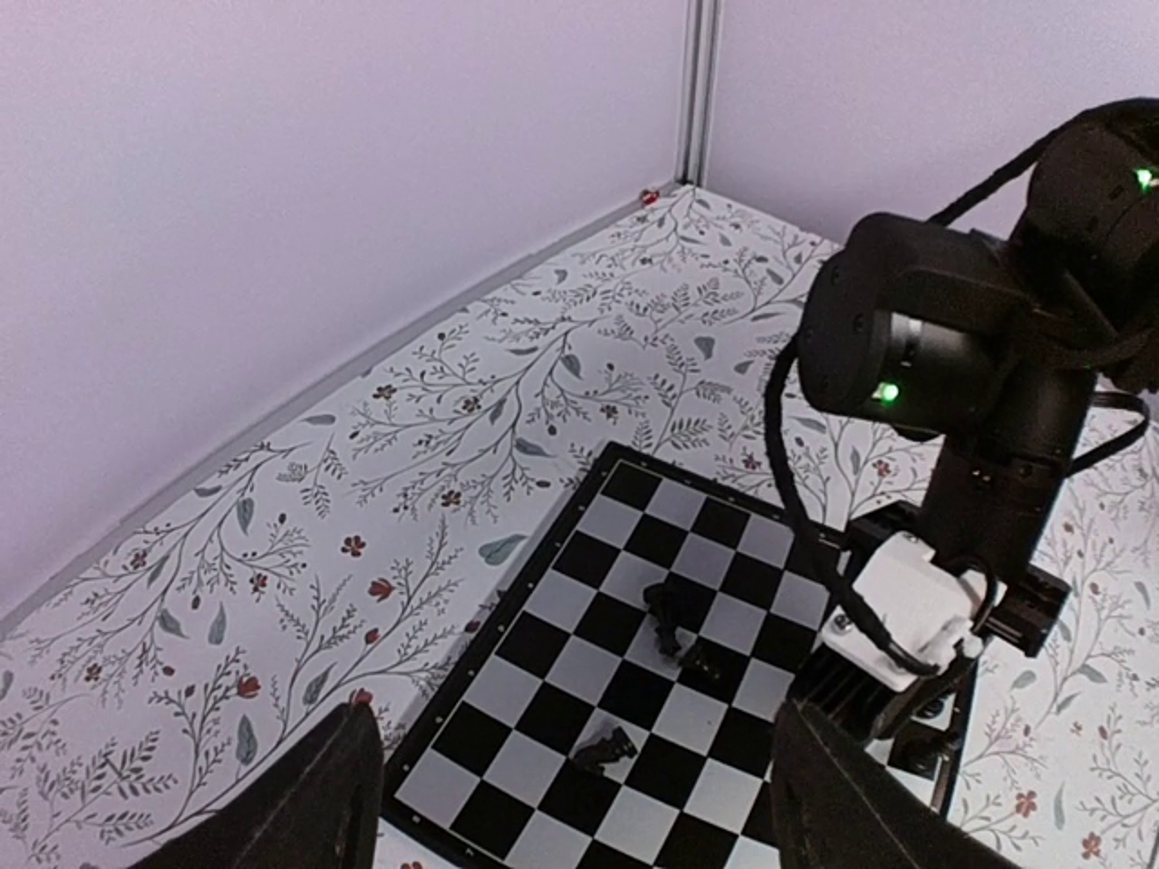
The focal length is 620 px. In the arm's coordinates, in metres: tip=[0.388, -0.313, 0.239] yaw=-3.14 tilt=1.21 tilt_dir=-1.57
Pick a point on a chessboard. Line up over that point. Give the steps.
Chessboard: pixel (598, 728)
Going straight down, the gripper lands at: (573, 848)
Error right in the image ~ 0.012 m
Error up in the image ~ 0.064 m
Image right, in the arm's axes = (cos(yaw), sin(yaw)) = (cos(-3.14), sin(-3.14)) = (-1.000, -0.002)
Image up, in the arm's axes = (-sin(yaw), cos(yaw)) = (0.002, -1.000)
Move = error right * image right + error up * image up = 0.012 * (-1.000, -0.002) + 0.064 * (0.002, -1.000) = (-0.012, -0.064) m
Goal = tip + move = (0.388, -0.313) + (-0.012, -0.064) = (0.376, -0.377) m
Distance to move = sqrt((-0.012)**2 + (-0.064)**2) = 0.065 m
Lined up before moving (within 0.02 m)? 0.065 >= 0.02, so no
